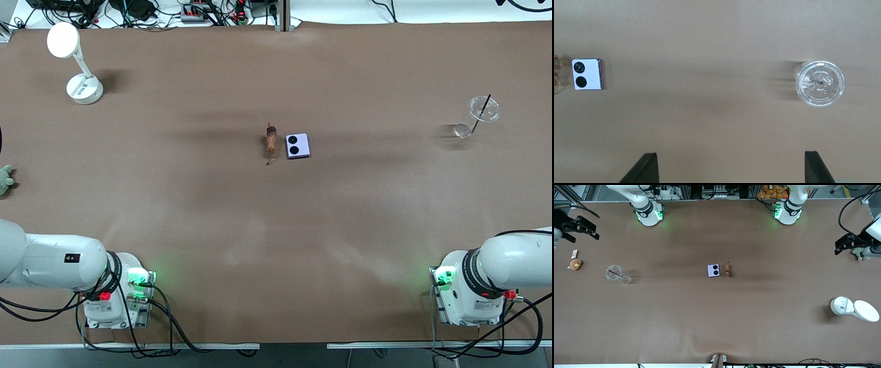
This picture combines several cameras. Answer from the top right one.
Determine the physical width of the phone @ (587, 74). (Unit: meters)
about 0.081 m
